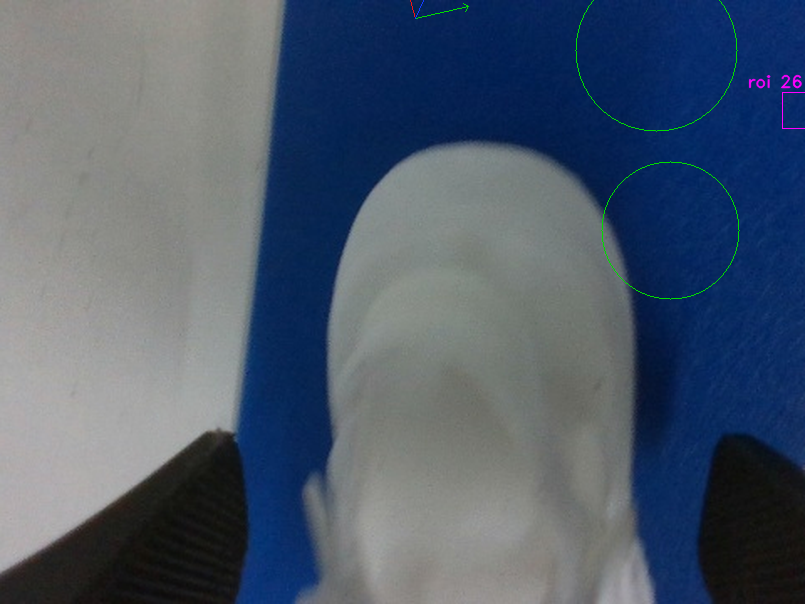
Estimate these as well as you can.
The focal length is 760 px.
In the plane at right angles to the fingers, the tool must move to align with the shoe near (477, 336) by 0.002 m right and 0.026 m up.
